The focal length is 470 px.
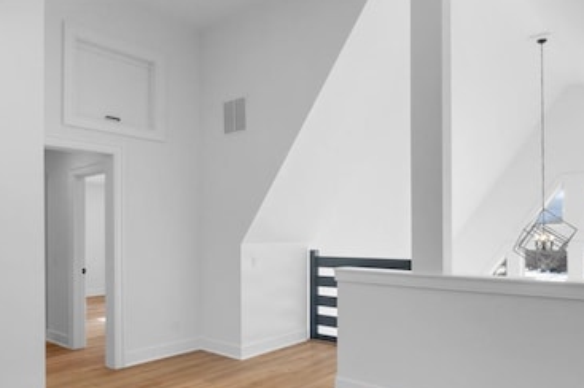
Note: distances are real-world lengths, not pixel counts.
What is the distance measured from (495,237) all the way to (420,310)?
219 inches

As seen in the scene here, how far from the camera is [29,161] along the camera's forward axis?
3260mm

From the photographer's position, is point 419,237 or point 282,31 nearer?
point 419,237

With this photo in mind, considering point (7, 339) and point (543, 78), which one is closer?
point (7, 339)

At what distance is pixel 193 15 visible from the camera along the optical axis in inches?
192

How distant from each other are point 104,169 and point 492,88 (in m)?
4.66

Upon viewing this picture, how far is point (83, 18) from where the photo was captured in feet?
14.2

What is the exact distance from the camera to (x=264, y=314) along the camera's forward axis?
196 inches

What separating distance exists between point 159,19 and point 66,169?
6.37ft

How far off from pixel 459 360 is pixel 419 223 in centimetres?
99

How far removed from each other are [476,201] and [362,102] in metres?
4.28

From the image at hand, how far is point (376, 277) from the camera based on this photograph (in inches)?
138

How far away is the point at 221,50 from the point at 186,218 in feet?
5.87

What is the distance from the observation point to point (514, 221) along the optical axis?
7980 millimetres

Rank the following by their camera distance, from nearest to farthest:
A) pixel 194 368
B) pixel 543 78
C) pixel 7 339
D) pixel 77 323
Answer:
pixel 7 339
pixel 194 368
pixel 77 323
pixel 543 78

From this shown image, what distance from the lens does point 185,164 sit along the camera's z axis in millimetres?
5027

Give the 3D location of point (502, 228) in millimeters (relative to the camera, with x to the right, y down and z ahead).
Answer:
(3660, 619, 8066)

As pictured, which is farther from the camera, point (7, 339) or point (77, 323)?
point (77, 323)

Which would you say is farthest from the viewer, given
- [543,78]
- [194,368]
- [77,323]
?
[543,78]

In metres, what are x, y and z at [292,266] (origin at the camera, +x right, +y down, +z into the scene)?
(0.00, 0.86, 5.42)

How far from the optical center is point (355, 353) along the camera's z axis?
3.56 metres

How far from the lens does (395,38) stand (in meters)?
4.63

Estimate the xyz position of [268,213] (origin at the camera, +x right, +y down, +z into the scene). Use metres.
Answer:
(-0.24, 0.22, 4.75)
